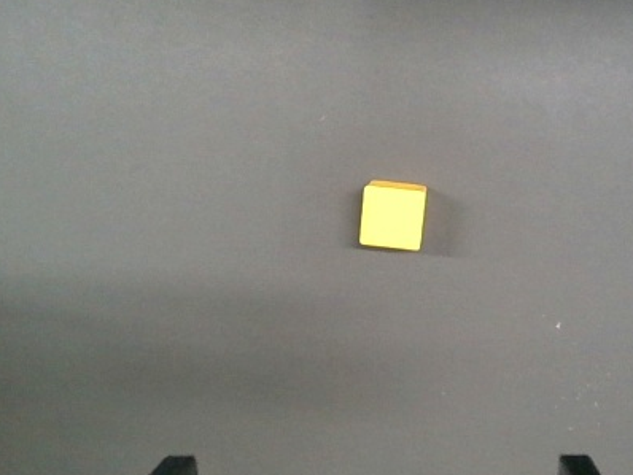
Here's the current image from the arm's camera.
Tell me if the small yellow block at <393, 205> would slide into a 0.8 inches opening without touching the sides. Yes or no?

no

